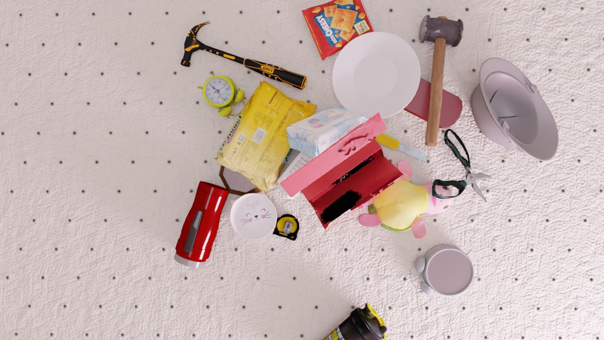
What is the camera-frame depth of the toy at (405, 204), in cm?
104.7
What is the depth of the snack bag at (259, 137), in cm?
103.8
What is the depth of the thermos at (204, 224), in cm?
105.1
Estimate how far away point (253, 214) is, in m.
1.050
